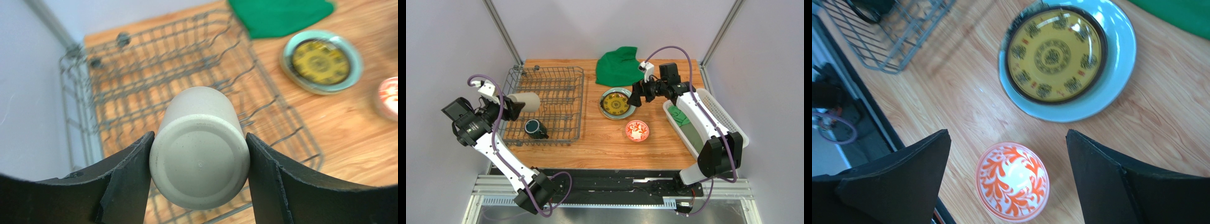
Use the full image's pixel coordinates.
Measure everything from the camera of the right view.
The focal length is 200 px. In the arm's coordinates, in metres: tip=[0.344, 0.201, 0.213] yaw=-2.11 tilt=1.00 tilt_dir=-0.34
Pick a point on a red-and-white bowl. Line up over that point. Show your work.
Red-and-white bowl: pixel (1011, 181)
Spot straight below the gripper: (1043, 131)
Gap right in the image ≈ -0.054 m
Gap up in the image ≈ -0.083 m
Image right, in the arm's axes = (cos(yaw), sin(yaw)) = (cos(-2.11), sin(-2.11)) = (-0.513, -0.858)
Image up, in the arm's axes = (-sin(yaw), cos(yaw)) = (0.858, -0.513)
Move = gap right · image right + gap up · image up = -0.054 · (-0.513, -0.858) + (-0.083) · (0.858, -0.513) = (-0.044, 0.089) m
Target = tip + move = (0.344, 0.201) + (-0.044, 0.089) = (0.300, 0.290) m
Length of the move = √((-0.044)² + 0.089²) = 0.099 m
Lined up before moving (within 0.02 m)? 0.099 ≥ 0.02, so no
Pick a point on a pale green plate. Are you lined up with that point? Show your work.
Pale green plate: pixel (1118, 70)
Spot straight below the gripper: (1043, 131)
Gap right in the image ≈ 0.108 m
Gap up in the image ≈ 0.082 m
Image right, in the arm's axes = (cos(yaw), sin(yaw)) = (cos(-2.11), sin(-2.11)) = (-0.513, -0.858)
Image up, in the arm's axes = (-sin(yaw), cos(yaw)) = (0.858, -0.513)
Move = gap right · image right + gap up · image up = 0.108 · (-0.513, -0.858) + 0.082 · (0.858, -0.513) = (0.015, -0.135) m
Target = tip + move = (0.344, 0.201) + (0.015, -0.135) = (0.359, 0.066) m
Length of the move = √(0.015² + (-0.135)²) = 0.136 m
Lined up (within 0.02 m)? 0.136 ≥ 0.02, so no
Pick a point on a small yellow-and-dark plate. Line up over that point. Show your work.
Small yellow-and-dark plate: pixel (1055, 54)
Spot straight below the gripper: (1043, 131)
Gap right in the image ≈ 0.023 m
Gap up in the image ≈ 0.119 m
Image right, in the arm's axes = (cos(yaw), sin(yaw)) = (cos(-2.11), sin(-2.11)) = (-0.513, -0.858)
Image up, in the arm's axes = (-sin(yaw), cos(yaw)) = (0.858, -0.513)
Move = gap right · image right + gap up · image up = 0.023 · (-0.513, -0.858) + 0.119 · (0.858, -0.513) = (0.090, -0.081) m
Target = tip + move = (0.344, 0.201) + (0.090, -0.081) = (0.434, 0.120) m
Length of the move = √(0.090² + (-0.081)²) = 0.121 m
Lined up before moving (within 0.02 m)? 0.121 ≥ 0.02, so no
